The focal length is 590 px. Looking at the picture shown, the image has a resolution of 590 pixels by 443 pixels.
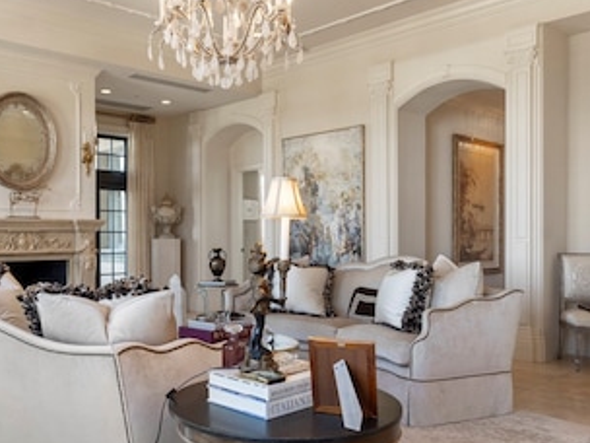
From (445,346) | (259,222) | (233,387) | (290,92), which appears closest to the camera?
(233,387)

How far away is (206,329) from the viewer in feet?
11.9

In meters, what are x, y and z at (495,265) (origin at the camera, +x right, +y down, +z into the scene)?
(2.73, 0.62, 8.58)

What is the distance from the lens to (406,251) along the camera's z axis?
6.94 meters

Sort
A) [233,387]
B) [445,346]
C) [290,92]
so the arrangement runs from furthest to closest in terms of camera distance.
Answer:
[290,92], [445,346], [233,387]

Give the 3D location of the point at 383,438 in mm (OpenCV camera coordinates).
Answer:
(236, 600, 1651)

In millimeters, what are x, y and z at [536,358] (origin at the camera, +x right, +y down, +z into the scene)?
(2184, 1268, 5692)

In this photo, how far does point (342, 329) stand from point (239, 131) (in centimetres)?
522

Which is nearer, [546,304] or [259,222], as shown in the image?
[546,304]

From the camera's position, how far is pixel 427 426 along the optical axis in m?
3.73

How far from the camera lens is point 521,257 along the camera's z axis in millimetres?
5798

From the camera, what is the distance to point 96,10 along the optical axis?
5928mm

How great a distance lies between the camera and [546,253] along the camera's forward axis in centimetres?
575

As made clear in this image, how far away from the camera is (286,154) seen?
7.79 metres

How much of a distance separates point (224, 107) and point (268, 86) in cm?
89

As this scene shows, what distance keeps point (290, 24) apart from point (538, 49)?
2960 mm

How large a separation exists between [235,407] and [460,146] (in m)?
6.84

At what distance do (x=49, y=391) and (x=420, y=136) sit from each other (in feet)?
19.5

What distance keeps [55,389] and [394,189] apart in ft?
17.4

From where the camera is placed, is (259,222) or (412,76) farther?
(259,222)

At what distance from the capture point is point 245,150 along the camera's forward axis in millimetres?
9483

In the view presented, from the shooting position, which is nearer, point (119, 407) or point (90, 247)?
point (119, 407)

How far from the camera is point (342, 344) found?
5.72 feet
